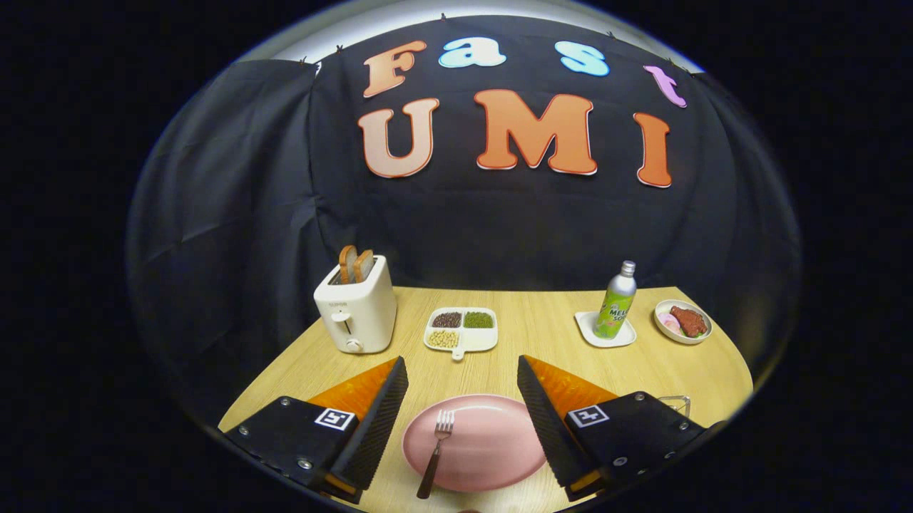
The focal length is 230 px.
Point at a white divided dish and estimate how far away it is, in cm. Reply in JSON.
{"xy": [476, 337], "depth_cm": 48.0}
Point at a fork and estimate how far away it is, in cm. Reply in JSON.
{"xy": [445, 415], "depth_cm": 28.3}
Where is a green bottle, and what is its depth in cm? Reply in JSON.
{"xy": [623, 286], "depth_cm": 37.2}
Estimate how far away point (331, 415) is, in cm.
6.3
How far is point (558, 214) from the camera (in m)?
0.63
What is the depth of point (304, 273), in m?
0.76
